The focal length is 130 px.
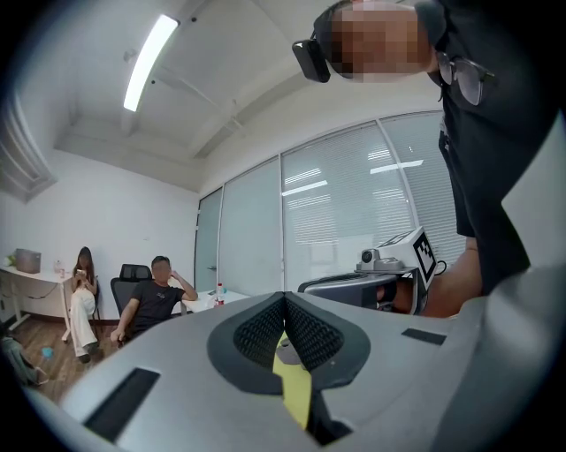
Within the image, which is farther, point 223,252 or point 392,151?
point 223,252

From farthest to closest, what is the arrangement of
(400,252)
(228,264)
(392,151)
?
(228,264)
(392,151)
(400,252)

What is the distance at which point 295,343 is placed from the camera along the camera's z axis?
0.078 meters

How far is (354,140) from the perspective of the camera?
1.002 meters

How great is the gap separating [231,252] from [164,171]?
86.66 inches

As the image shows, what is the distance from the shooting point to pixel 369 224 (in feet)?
2.905

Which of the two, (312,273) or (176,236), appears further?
(176,236)

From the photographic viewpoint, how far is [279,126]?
5.080 feet

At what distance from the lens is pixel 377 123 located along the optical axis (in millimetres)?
871

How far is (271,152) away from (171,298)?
195.7cm

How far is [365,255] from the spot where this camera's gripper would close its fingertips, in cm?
12.9

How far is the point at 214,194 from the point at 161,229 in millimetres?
1163

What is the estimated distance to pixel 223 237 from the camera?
1813mm

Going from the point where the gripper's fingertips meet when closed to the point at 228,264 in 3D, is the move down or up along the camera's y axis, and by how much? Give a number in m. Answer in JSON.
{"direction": "down", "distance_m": 0.446}

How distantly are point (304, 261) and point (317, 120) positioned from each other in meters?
1.513

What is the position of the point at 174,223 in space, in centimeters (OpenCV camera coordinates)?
(-202.9, -6.3, 209.9)

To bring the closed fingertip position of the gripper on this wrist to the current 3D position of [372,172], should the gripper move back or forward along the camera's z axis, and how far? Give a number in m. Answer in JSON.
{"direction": "forward", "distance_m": 0.790}

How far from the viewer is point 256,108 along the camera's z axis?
1.802 m

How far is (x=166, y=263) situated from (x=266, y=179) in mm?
1403

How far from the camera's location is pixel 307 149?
1.266m

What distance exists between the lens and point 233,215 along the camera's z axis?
1760 millimetres

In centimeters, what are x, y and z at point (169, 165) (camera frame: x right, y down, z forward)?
(-230.5, -125.5, 207.7)

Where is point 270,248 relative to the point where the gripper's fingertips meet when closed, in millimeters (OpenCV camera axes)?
(-138, 165, 1226)

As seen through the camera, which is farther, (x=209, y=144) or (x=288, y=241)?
(x=209, y=144)

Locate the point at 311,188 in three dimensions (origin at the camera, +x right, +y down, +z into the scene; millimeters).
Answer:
(263, -356, 1183)

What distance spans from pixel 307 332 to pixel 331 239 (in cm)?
103.1

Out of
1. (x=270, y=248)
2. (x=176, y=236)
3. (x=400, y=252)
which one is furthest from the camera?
(x=176, y=236)
